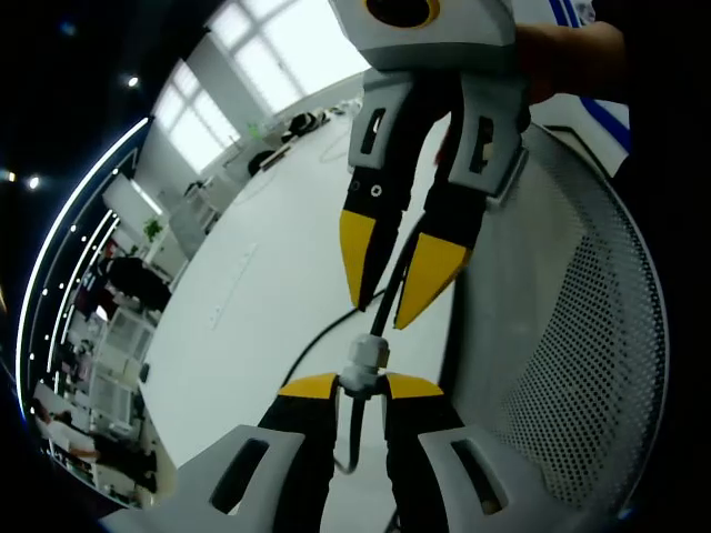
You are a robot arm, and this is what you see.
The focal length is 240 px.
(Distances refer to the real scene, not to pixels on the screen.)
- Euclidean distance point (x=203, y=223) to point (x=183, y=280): 211 cm
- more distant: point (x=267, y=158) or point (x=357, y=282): point (x=267, y=158)
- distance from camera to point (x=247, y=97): 196 cm
